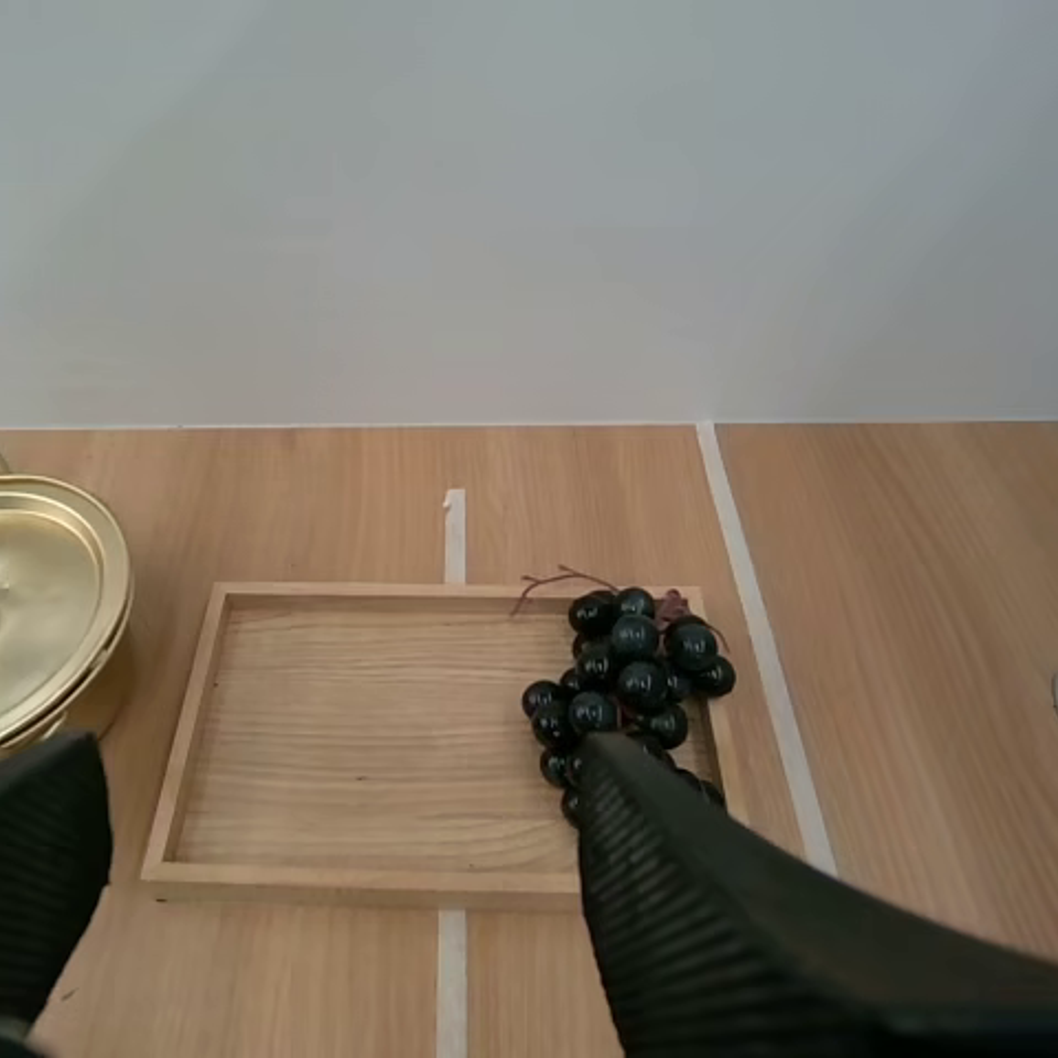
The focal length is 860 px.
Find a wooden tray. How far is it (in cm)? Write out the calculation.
Pixel: (355, 759)
Endpoints: (358, 903), (365, 585)
Apparent size = sqrt((365 - 358)**2 + (903 - 585)**2) = 318 px
Actual size ~ 16.1 cm
Depth = focal length * actual size / apparent size = 860 * 16.1 / 318 = 43.5 cm
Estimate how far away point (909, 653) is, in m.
0.450
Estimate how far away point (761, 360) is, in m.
0.529
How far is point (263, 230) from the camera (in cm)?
46.9
